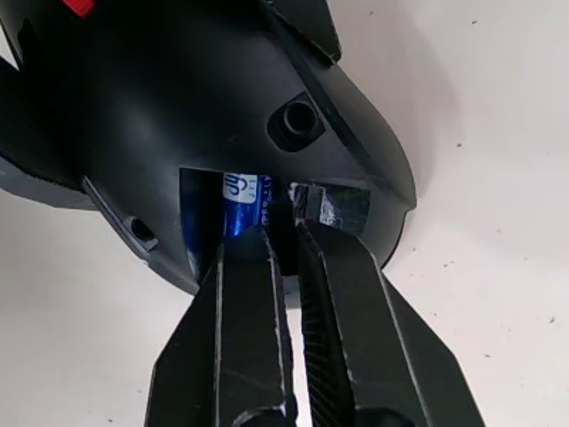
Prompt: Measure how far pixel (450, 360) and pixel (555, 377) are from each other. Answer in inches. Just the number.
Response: 3.1

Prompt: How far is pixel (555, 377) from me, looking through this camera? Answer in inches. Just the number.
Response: 5.3

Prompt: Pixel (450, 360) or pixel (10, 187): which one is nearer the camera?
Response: pixel (450, 360)

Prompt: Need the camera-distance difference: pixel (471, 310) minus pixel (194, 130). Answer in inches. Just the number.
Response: 1.4

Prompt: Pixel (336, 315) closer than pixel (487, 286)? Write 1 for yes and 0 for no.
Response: 1

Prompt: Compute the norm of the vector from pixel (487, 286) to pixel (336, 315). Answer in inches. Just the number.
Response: 2.7

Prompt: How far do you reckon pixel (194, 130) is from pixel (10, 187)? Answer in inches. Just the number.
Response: 1.7

